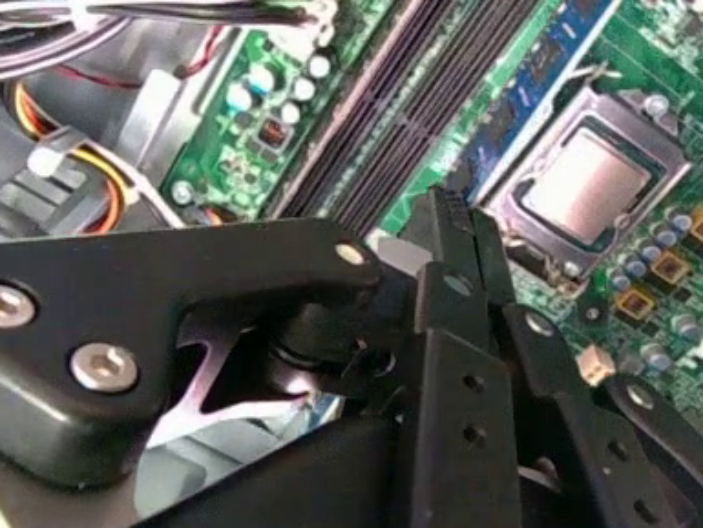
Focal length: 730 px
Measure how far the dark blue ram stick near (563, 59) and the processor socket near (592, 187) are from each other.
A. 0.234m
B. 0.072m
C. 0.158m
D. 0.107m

B.

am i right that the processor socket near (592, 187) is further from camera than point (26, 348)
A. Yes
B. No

A.

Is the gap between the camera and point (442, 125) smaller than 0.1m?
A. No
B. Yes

A.

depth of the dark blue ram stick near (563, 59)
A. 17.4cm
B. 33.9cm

A.

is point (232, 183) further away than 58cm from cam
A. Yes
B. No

B.

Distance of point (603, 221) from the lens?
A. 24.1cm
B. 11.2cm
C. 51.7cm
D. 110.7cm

A.

